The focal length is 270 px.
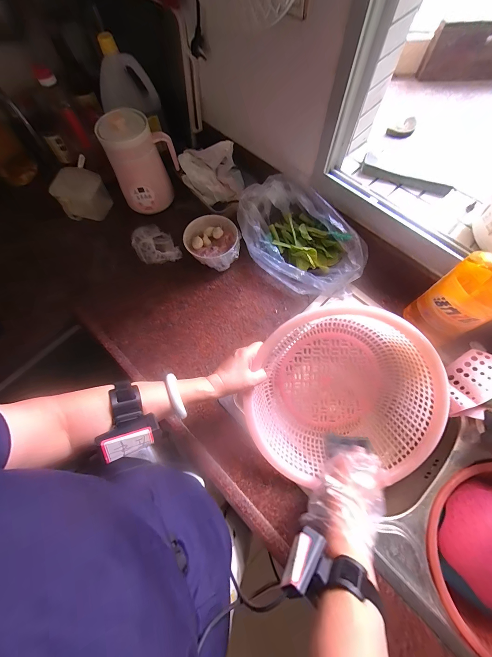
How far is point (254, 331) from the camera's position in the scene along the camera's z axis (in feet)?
1.95

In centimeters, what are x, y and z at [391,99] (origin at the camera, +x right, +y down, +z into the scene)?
(37.5, -59.1, 69.6)

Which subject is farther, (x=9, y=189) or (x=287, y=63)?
(x=9, y=189)

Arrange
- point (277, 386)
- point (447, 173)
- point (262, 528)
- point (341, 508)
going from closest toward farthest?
point (341, 508), point (262, 528), point (277, 386), point (447, 173)

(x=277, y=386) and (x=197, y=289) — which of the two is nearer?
(x=277, y=386)

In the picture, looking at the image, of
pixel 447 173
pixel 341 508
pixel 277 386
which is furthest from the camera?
pixel 447 173

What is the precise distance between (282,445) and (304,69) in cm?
85.1

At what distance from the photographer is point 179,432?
50.6 centimetres

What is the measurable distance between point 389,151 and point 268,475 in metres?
0.82

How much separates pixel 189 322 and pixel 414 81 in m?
0.96

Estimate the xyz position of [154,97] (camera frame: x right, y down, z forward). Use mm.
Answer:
(-232, -587, 684)

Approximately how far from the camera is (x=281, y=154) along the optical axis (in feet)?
2.84

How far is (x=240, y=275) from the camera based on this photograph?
0.64m

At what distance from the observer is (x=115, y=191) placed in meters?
0.66

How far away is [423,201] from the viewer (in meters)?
0.60

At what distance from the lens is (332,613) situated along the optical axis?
0.27 m

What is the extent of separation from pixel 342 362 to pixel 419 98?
759 millimetres

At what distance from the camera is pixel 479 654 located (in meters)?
0.40

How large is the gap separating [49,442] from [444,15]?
121.9 centimetres

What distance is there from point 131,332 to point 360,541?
53.3 centimetres

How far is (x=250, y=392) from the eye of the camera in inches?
17.78

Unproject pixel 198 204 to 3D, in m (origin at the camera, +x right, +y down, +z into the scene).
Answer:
(-0.121, -0.317, 0.688)
